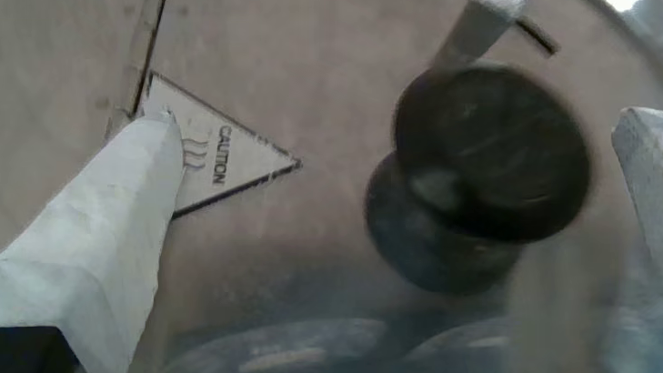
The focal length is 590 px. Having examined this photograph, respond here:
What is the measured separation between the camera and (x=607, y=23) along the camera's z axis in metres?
0.18

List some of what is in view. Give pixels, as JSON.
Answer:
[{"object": "round brushed-steel lid", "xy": [274, 55]}]

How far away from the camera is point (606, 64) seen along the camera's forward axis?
175 millimetres

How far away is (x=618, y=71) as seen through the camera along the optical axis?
17.4cm

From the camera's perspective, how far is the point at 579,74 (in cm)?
17.2

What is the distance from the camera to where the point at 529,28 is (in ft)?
0.58

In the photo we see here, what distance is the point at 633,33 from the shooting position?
0.589 feet
